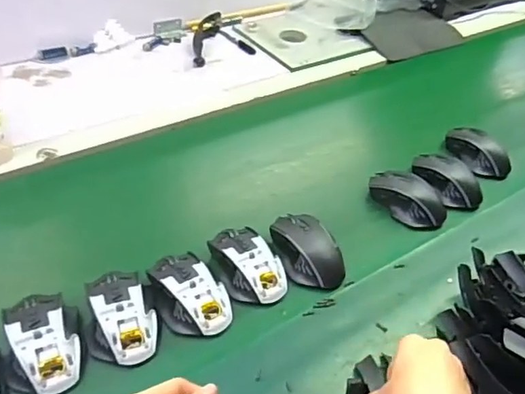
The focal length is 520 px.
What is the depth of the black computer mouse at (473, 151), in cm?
83.2
